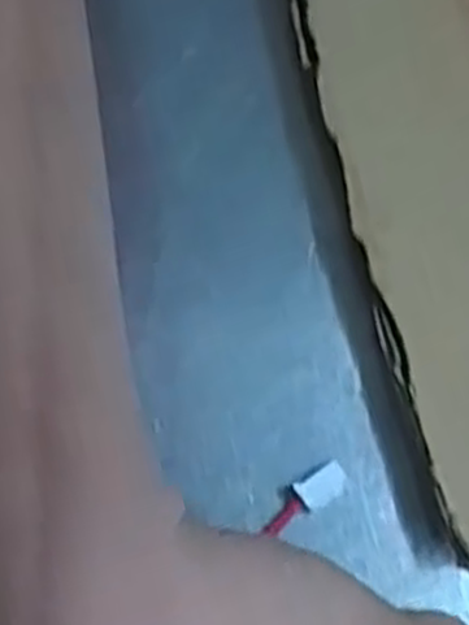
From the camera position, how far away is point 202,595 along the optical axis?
10.7 cm

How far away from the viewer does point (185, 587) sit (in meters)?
0.107

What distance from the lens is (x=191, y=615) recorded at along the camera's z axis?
4.17 inches

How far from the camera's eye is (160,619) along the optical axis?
0.105 metres

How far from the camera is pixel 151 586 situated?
0.106m

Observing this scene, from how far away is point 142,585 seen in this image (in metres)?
0.105
